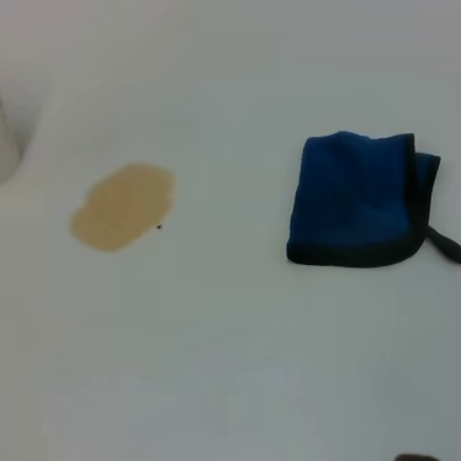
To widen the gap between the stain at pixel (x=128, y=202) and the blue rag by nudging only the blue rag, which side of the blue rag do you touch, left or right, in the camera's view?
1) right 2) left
2) left
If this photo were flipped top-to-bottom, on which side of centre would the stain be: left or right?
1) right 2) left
2) left
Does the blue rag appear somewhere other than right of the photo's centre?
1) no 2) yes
1) no
